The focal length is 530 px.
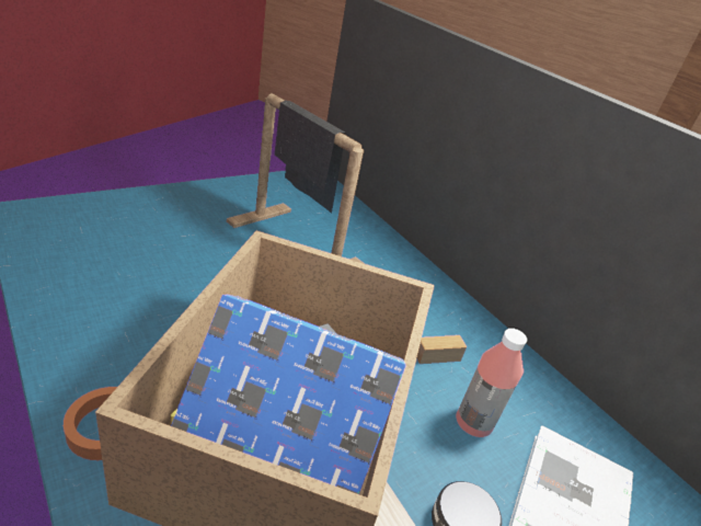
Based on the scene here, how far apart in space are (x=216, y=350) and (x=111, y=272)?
0.51 metres

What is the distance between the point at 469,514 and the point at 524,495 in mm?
97

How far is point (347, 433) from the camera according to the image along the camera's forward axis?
554 mm

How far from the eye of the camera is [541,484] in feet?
2.41

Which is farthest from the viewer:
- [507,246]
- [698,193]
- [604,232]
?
[507,246]

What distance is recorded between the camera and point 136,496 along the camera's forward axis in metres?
0.60

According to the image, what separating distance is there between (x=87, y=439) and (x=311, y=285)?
1.268 feet

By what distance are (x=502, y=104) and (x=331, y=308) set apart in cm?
48.4

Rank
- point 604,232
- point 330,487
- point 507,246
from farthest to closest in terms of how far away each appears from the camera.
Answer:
point 507,246
point 604,232
point 330,487

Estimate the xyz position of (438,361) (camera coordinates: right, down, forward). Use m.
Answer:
(0.155, 0.173, 0.929)

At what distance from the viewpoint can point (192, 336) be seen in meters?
0.69

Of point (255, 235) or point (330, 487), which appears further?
point (255, 235)

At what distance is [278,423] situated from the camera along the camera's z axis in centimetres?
55.8

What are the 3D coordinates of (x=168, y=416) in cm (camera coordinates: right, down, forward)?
(-23.9, 20.2, 69.3)

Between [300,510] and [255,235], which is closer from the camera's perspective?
[300,510]

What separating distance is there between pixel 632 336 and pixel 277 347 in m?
0.60

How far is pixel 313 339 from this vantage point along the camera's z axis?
56.4 cm

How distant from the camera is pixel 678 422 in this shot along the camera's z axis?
0.81m

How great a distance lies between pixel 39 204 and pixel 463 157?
88.8cm

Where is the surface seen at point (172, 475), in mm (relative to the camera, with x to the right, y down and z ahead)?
(-188, 224, 558)

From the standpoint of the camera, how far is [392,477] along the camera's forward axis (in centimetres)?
73.0

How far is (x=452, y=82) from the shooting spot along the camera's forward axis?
1048mm

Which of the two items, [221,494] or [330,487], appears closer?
[330,487]
